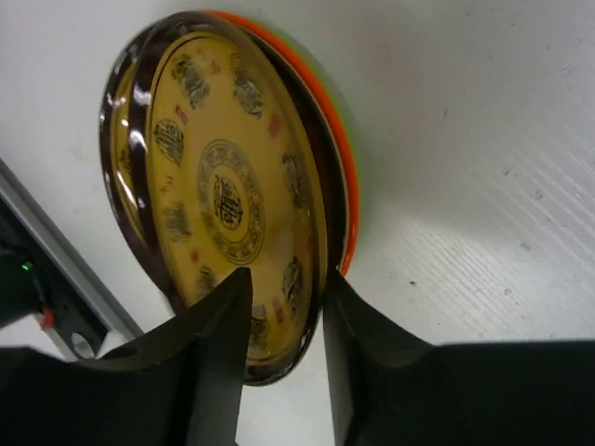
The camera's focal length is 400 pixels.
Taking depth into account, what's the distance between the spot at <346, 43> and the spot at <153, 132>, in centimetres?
Approximately 10.7 cm
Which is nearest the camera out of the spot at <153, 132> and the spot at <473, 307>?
The spot at <473, 307>
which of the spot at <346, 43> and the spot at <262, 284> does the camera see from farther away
The spot at <262, 284>
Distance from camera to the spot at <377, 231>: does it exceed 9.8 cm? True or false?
True
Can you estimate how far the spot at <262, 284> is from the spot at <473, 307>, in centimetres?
Approximately 9.1 cm
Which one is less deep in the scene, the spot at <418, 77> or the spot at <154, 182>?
The spot at <418, 77>
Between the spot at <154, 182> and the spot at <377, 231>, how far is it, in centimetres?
Approximately 12.1 cm
